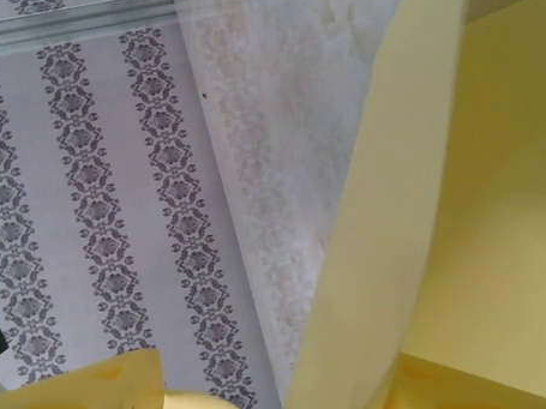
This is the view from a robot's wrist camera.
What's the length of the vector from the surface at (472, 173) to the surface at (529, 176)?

2.0 cm

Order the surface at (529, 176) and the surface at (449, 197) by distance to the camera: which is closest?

The surface at (529, 176), by the look of it.

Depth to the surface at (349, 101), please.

It's 20.0 cm away.

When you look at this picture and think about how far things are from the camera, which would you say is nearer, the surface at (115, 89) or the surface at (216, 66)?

The surface at (216, 66) is in front.

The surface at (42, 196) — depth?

71.3 cm or so.

